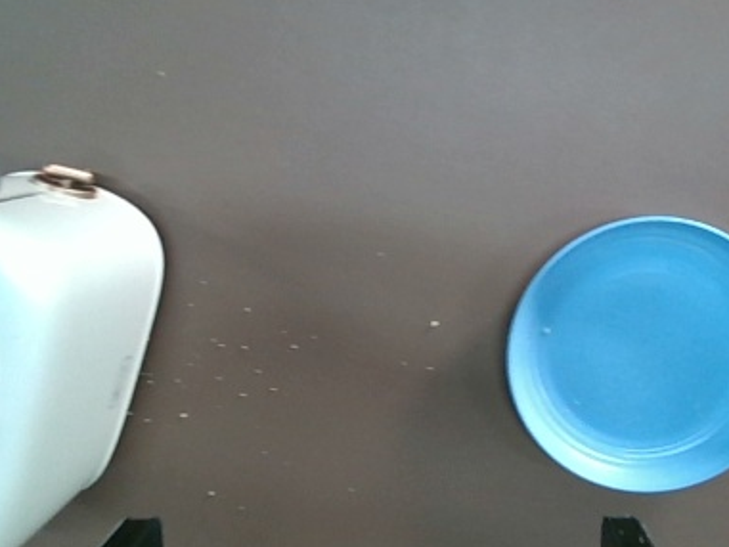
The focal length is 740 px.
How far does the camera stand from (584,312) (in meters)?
0.517

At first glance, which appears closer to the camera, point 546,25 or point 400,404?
point 546,25

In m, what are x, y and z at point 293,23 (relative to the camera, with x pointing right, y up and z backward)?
(-0.048, 0.170, -0.506)

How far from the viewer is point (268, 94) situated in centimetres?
51.7

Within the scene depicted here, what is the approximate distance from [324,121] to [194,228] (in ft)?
0.395

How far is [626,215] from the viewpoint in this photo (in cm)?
50.8

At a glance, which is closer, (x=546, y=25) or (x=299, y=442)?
(x=546, y=25)

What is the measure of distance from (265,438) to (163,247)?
0.521 ft

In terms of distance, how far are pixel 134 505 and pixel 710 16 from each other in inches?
21.59

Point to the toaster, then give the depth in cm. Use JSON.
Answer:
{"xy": [33, 343], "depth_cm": 39.4}

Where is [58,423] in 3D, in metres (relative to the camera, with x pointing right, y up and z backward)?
(-0.173, -0.085, -0.439)

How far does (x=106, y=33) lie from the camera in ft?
1.705

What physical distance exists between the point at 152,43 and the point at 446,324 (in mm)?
283

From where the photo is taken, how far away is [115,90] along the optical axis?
52.6cm

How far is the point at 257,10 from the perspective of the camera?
1.663 ft

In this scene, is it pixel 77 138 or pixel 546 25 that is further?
pixel 77 138

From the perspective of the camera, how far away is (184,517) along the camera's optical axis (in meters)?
0.581

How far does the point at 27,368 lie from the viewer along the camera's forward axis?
0.396 m
